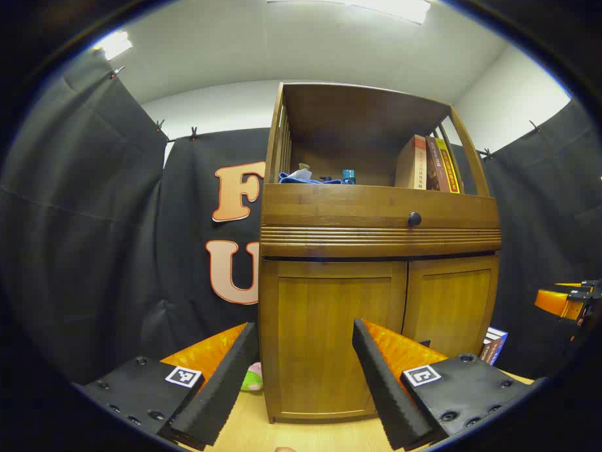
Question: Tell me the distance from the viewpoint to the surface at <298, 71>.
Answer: 196.0 cm

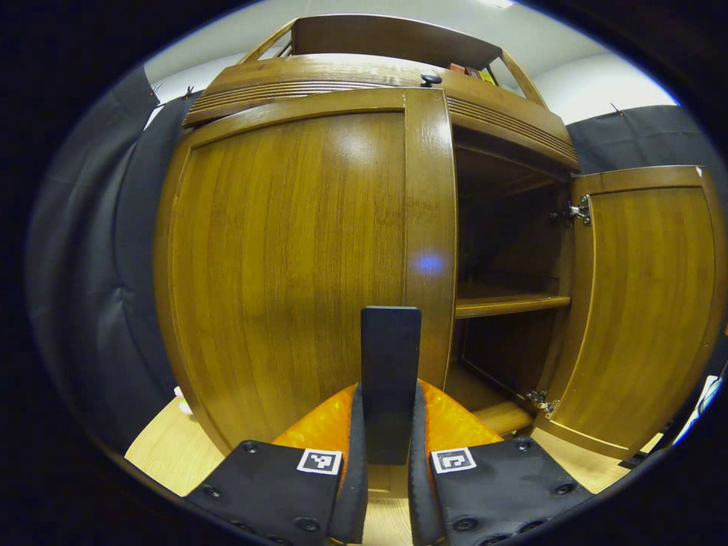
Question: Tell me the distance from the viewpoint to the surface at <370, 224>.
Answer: 15.7 cm

